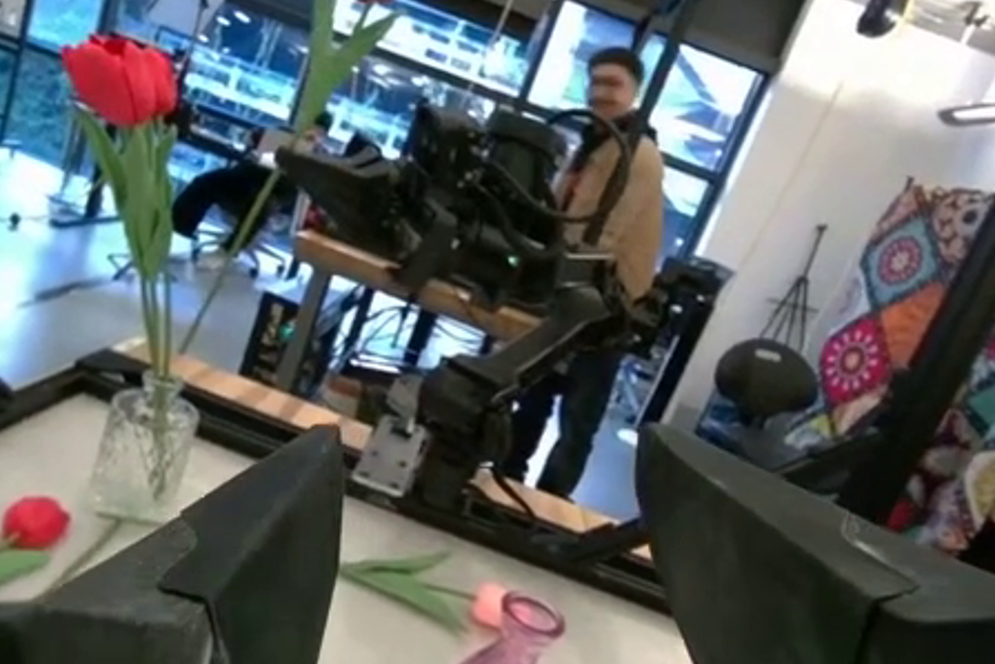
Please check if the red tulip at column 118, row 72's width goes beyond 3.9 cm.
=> Yes.
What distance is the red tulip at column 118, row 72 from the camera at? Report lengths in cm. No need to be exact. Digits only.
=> 40
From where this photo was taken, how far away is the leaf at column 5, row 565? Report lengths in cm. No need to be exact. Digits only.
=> 44
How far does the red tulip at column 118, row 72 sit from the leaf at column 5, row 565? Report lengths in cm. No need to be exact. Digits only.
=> 30
